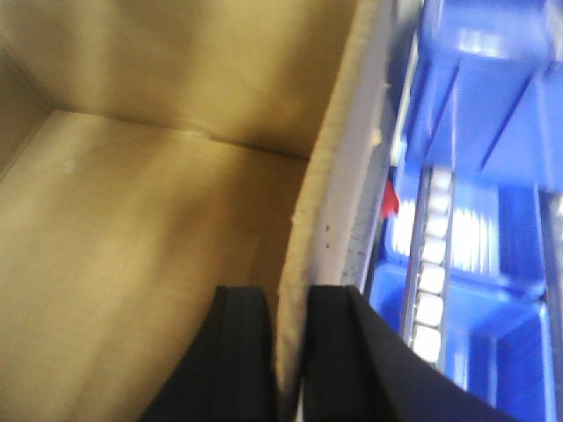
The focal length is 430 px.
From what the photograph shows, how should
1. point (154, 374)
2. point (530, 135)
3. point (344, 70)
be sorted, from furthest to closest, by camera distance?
point (530, 135) > point (154, 374) > point (344, 70)

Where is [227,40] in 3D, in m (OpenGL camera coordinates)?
(-0.032, 0.095, -0.264)

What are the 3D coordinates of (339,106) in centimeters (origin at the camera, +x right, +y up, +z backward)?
(1.6, 2.4, -11.4)

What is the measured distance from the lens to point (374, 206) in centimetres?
48.6

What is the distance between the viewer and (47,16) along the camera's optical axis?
29.3 cm

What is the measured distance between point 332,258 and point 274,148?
0.21 m

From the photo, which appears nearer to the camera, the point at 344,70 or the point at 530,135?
the point at 344,70

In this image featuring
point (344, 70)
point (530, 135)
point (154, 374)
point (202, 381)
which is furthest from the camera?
point (530, 135)

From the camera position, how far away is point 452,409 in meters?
0.06

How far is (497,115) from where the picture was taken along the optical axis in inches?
17.81

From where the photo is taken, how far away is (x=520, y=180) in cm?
55.2

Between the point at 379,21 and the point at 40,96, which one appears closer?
the point at 379,21

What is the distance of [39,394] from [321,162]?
267 millimetres

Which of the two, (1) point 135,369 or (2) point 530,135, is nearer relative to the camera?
(1) point 135,369

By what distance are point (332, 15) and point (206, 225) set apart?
0.571ft

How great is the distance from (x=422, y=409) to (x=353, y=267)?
354 millimetres

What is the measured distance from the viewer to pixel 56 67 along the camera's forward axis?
342mm

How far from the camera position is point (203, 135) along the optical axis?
1.189 feet

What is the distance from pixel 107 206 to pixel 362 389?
302 mm

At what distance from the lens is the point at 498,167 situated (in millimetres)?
534

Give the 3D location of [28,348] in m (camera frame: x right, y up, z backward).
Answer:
(-0.166, -0.101, -0.288)

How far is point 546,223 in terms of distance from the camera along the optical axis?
1.639 ft

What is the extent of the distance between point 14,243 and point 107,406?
0.14 m
